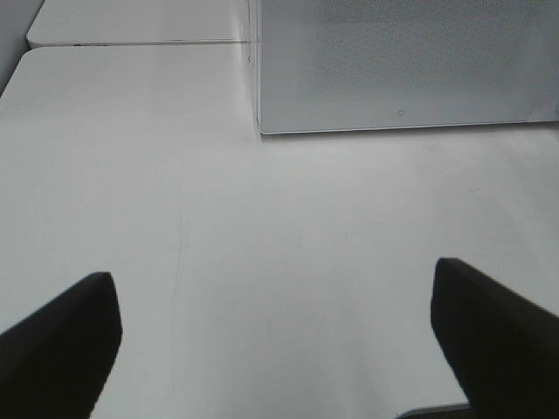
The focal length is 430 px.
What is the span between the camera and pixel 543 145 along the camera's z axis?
21.76 inches

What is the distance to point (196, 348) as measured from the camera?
37.4 centimetres

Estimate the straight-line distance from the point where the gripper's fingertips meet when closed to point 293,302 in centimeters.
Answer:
29.3

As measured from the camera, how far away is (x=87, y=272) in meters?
0.422

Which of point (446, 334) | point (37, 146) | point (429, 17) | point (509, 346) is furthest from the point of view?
point (37, 146)

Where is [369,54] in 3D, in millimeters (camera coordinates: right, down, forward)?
(99, -148, 471)

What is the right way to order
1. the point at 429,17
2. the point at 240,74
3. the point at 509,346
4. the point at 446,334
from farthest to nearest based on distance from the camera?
the point at 240,74 → the point at 429,17 → the point at 446,334 → the point at 509,346

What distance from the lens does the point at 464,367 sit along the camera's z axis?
10.7 cm

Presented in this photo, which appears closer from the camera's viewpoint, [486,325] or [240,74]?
[486,325]

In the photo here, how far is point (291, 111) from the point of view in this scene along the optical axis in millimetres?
513

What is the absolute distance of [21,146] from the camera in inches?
21.21

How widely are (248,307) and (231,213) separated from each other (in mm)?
113

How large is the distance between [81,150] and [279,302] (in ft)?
1.035

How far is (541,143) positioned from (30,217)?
0.613 metres

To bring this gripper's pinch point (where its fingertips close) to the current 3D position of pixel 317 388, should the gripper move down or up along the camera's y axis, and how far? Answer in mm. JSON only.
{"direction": "down", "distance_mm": 130}

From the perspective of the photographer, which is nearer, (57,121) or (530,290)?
(530,290)

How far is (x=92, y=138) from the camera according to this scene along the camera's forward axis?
1.804ft

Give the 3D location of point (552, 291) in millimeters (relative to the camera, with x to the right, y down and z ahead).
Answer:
(263, 96, 416)

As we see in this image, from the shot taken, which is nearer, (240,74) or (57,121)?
(57,121)

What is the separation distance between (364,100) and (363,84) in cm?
2.4

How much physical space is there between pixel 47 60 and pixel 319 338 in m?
0.580

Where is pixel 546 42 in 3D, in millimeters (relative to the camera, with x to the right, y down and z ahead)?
(300, -166, 486)

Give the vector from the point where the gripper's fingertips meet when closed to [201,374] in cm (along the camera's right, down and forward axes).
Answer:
(-6.3, 12.1, 24.0)

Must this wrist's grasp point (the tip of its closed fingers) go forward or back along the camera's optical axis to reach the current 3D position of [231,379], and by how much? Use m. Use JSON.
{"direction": "forward", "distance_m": 0.237}

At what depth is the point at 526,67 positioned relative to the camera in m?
0.510

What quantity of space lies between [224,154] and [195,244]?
0.440 ft

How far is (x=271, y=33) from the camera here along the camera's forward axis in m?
0.436
